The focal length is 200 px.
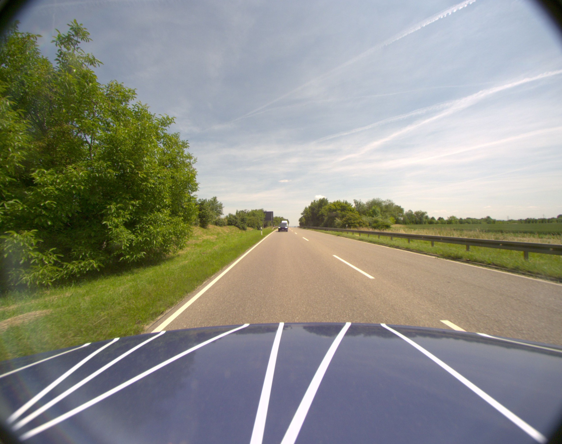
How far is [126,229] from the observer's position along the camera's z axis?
7.34 m

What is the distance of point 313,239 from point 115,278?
14.7 metres

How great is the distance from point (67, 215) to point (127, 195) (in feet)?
4.83

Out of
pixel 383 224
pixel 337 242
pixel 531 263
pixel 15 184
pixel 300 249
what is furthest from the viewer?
pixel 383 224

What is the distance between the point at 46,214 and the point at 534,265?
48.1ft

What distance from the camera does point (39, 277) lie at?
4549 millimetres

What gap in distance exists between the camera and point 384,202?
196 ft

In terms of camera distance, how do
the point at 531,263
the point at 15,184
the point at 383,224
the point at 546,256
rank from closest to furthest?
the point at 15,184 < the point at 546,256 < the point at 531,263 < the point at 383,224

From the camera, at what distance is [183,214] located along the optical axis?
9355mm

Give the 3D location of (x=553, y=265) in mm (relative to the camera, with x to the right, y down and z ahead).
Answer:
(8807, 1324, 6402)

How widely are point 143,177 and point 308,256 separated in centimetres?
738

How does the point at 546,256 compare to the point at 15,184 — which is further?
the point at 546,256

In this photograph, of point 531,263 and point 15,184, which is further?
point 531,263

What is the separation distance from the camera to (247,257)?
9.76 meters

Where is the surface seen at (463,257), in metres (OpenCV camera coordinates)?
(6.89, 1.26, 7.52)

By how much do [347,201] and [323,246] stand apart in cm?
2994

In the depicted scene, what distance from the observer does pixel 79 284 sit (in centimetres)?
602

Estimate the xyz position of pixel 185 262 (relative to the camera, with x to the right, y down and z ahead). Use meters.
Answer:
(-4.27, 1.67, 8.72)

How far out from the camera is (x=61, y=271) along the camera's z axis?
5.54m

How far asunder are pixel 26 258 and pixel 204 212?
16.5 meters

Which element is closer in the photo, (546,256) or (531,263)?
(546,256)

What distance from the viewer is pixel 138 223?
691 cm

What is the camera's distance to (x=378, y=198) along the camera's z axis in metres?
61.1
